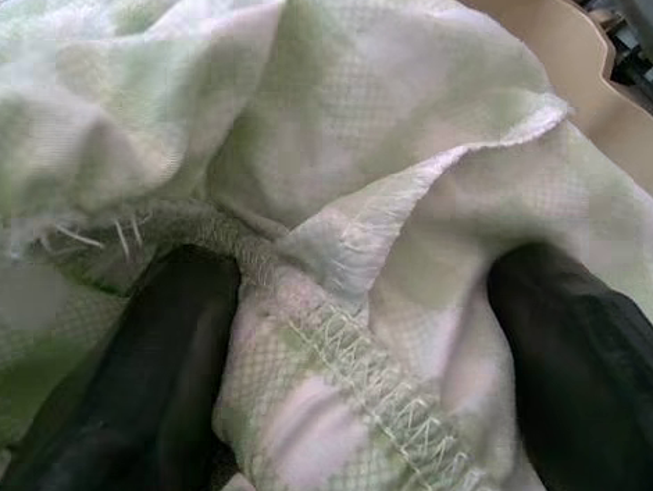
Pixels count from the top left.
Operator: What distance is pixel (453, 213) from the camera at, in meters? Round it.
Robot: 0.09 meters
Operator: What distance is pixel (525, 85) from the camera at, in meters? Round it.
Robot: 0.10 meters
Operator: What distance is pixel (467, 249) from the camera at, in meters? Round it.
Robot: 0.09 meters
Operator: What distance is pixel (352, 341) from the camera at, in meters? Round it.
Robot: 0.07 meters
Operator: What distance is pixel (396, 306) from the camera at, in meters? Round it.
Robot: 0.08 meters
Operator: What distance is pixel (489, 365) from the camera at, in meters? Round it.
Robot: 0.08 meters
